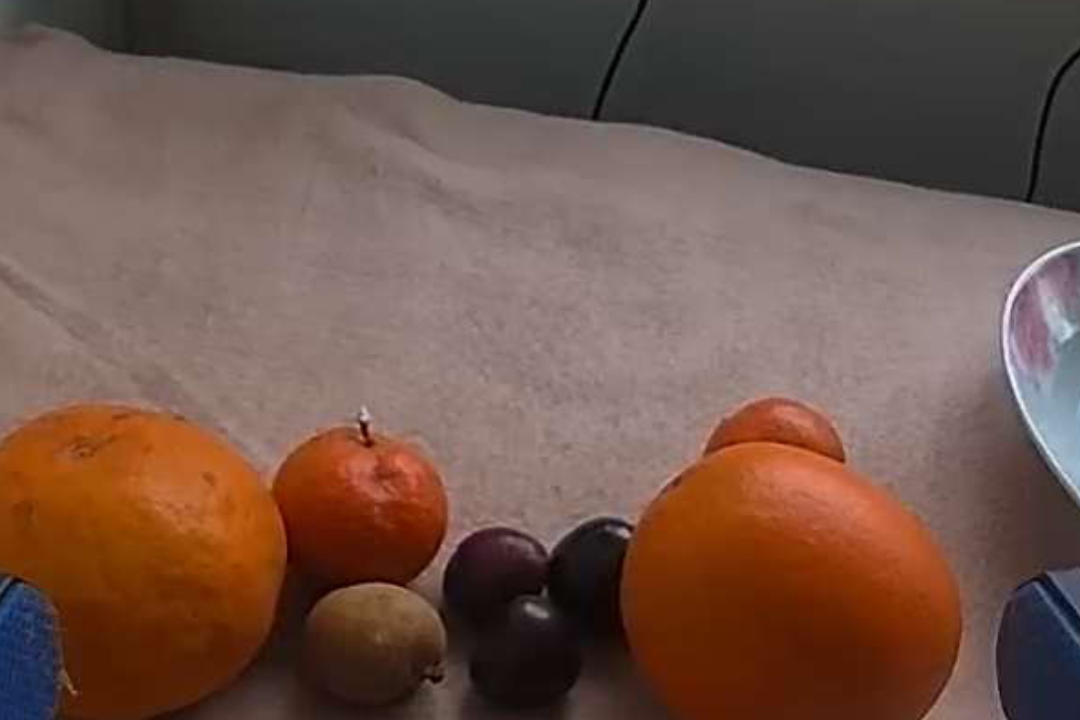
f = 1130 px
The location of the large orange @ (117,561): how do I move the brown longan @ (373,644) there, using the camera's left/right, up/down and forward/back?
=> left by 1.7 inches; up by 0.9 inches; back by 1.1 inches
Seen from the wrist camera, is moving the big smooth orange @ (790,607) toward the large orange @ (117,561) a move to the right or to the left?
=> left
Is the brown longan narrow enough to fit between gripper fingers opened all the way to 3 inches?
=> yes
